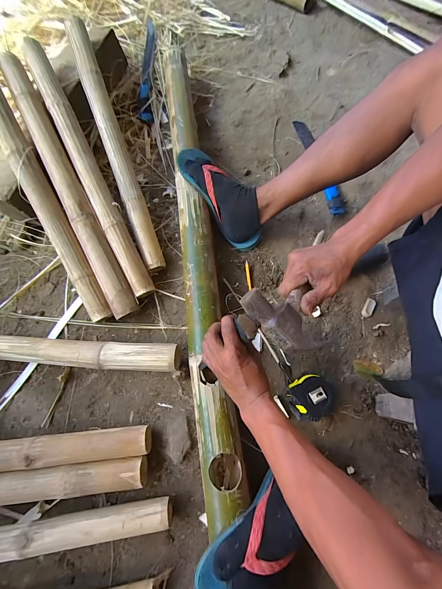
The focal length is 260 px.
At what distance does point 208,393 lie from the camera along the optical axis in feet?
1.490

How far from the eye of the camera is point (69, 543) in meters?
0.425

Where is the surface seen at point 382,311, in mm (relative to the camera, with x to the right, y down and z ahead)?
(372, 38, 602)

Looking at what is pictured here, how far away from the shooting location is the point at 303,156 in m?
0.512

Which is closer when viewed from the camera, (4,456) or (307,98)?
(4,456)

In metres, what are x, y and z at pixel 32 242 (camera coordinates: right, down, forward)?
(-0.487, -0.135, 0.678)

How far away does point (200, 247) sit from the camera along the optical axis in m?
0.554

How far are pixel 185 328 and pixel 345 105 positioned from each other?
883 millimetres

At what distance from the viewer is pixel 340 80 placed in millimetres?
902

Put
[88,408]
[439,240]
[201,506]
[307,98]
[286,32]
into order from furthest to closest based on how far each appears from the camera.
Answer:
[286,32] > [307,98] > [88,408] > [201,506] > [439,240]

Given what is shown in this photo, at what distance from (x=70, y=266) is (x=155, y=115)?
56.0cm

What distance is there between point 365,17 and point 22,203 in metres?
1.355

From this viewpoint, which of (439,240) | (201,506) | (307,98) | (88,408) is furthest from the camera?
(307,98)

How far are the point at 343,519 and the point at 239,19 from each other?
1.529m

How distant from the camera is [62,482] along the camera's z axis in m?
0.449

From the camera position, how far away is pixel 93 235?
556 millimetres

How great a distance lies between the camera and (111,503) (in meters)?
0.481

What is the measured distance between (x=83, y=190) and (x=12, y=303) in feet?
1.094

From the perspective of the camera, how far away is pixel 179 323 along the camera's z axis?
1.872 ft

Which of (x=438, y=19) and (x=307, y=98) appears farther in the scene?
(x=438, y=19)

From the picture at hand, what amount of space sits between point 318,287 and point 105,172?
686 millimetres

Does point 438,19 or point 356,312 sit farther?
point 438,19

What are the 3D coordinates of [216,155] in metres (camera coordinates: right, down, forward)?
(-0.013, -0.402, 0.759)
